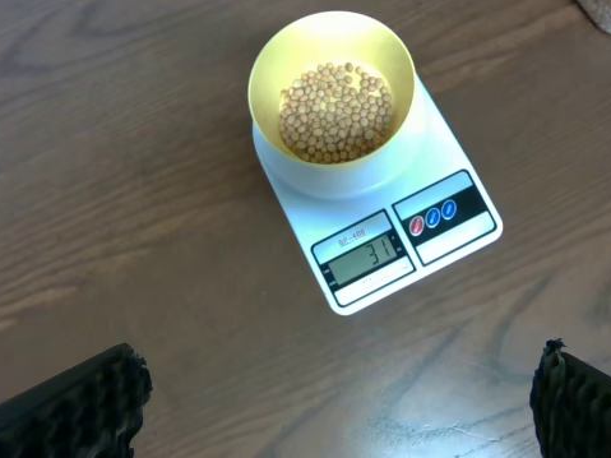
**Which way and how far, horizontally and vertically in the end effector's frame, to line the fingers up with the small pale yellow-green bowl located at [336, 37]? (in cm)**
The sideways and vertical offset from the gripper's axis to the small pale yellow-green bowl located at [336, 37] is 0.6 cm to the left and 6.5 cm up.

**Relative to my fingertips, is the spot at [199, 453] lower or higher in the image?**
The spot at [199, 453] is lower in the image.

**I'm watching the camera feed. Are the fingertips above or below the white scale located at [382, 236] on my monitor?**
The fingertips appear below the white scale located at [382, 236] in the photo.

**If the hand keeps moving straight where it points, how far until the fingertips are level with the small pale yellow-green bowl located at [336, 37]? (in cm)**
The small pale yellow-green bowl located at [336, 37] is 27.2 cm ahead.

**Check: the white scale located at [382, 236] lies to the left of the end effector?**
No

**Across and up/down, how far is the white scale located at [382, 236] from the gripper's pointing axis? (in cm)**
To line the gripper up with the white scale located at [382, 236] in its own frame, it should move 3.0 cm to the right and 7.8 cm down.

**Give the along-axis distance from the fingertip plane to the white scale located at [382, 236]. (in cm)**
22.2 cm from the fingertips.

